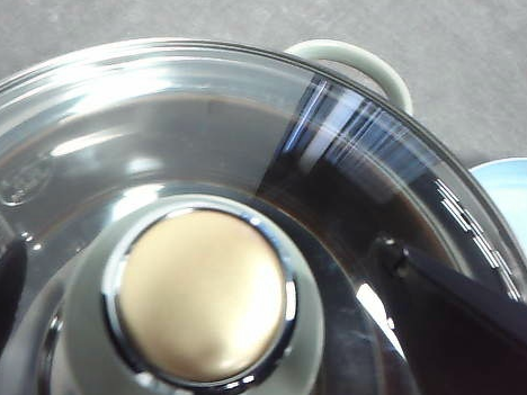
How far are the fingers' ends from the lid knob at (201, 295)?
0.015 meters.
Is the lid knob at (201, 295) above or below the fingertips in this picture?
Below.
